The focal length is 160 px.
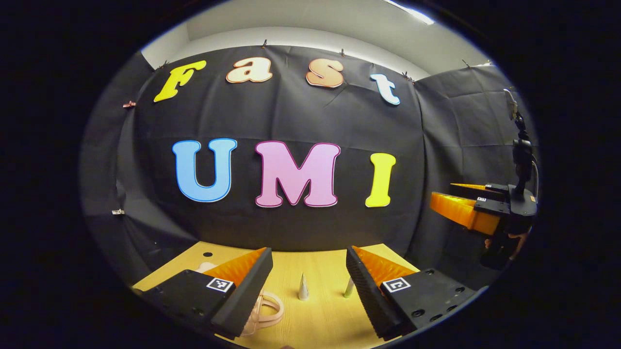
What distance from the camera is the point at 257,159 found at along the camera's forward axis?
2.012ft

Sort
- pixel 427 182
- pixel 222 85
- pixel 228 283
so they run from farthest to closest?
pixel 427 182, pixel 222 85, pixel 228 283

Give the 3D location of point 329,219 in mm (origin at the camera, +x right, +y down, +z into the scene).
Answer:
(70, 219, 695)

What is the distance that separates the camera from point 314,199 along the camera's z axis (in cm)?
66.6

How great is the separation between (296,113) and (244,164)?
1.074 feet

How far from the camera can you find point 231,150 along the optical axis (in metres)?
0.58

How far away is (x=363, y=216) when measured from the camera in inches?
28.22

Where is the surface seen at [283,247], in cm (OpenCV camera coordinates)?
(-15.0, 39.5, 69.8)

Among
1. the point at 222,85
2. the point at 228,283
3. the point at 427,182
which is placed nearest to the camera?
the point at 228,283

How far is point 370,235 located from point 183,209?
1005 millimetres

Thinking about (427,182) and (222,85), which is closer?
(222,85)

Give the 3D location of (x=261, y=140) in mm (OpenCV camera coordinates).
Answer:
(-216, -174, 603)

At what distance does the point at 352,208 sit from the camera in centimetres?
70.3

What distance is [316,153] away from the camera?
2.109 feet

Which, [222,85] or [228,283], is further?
[222,85]

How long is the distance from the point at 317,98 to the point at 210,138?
516mm

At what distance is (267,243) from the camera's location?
2.236 ft

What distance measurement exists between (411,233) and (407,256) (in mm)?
211

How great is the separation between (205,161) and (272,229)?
46.1 cm

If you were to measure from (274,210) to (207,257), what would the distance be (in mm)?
463

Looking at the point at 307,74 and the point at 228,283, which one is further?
the point at 307,74

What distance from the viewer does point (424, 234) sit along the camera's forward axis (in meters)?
0.71

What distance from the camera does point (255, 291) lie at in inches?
3.11
